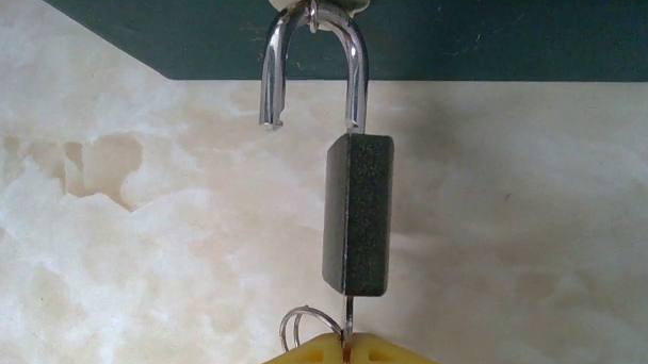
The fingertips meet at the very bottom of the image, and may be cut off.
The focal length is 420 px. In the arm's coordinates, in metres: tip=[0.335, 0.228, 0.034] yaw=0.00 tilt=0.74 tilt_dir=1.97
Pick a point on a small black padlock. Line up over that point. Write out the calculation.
Small black padlock: at (358, 158)
Going straight down, the gripper lands at: (372, 345)
Error right in the image: about 0.011 m, ignoring height (the point only appears left of the landing spot because of the viewpoint)
Error up in the image: about 0.038 m
Image right, in the arm's axes = (cos(yaw), sin(yaw)) = (cos(0.00), sin(0.00)) = (1.000, 0.000)
Image up, in the arm's axes = (-sin(yaw), cos(yaw)) = (0.000, 1.000)
Move = error right * image right + error up * image up = 0.011 * (1.000, 0.000) + 0.038 * (0.000, 1.000) = (0.011, 0.038) m
Goal = tip + move = (0.335, 0.228) + (0.011, 0.038) = (0.346, 0.266) m
Distance to move = sqrt(0.011^2 + 0.038^2) = 0.040 m
Already lined up (within 0.02 m)? 0.040 >= 0.02, so no
